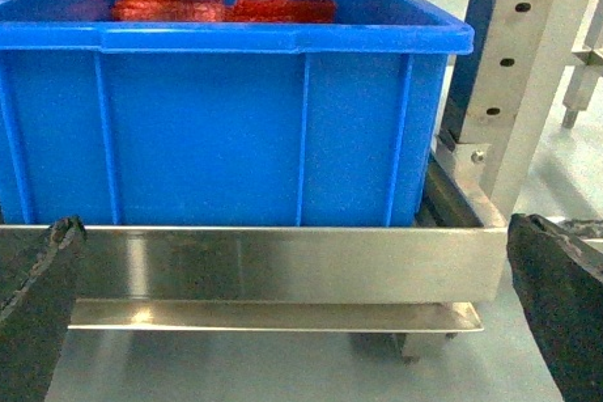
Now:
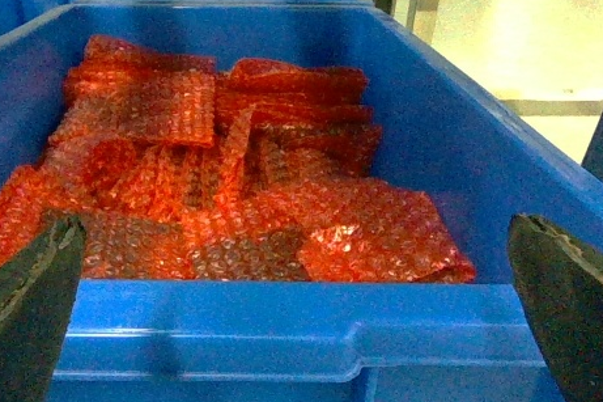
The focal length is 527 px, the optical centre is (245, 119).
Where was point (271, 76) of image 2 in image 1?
[265, 2]
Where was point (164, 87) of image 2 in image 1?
[187, 10]
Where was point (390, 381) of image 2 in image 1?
[316, 70]
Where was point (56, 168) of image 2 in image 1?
hidden
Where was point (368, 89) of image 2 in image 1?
[338, 14]
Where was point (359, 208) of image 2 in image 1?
hidden
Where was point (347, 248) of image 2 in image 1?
hidden
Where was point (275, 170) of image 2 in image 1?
hidden
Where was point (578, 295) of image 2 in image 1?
on the gripper
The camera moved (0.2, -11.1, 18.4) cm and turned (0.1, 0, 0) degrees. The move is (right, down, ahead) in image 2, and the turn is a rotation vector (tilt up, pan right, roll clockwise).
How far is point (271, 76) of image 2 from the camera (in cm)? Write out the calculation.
Match in image 1: (265, 2)
Lens distortion: small
With the camera's turn undone = (265, 2) rotated by (-0.1, 0, 0) degrees = (265, 3)
Parallax in y = 3 - 76 = -73 px
Pixels from centre = 3 - 119 = -116 px
Depth = (focal length * move down - pixels from centre * move ahead) / parallax = (527 * (-11.1) - (-116) * 18.4) / (-73) = (-5849.7 - (-2134.4)) / (-73) = -3715.3 / (-73) = 50.9 cm
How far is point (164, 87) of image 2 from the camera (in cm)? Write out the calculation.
Match in image 1: (187, 10)
Lens distortion: small
With the camera's turn undone = (187, 10) rotated by (-0.1, 0, 0) degrees = (187, 11)
Parallax in y = 11 - 87 = -76 px
Pixels from centre = 11 - 119 = -108 px
Depth = (focal length * move down - pixels from centre * move ahead) / parallax = (527 * (-11.1) - (-108) * 18.4) / (-76) = (-5849.7 - (-1987.2)) / (-76) = -3862.5 / (-76) = 50.8 cm
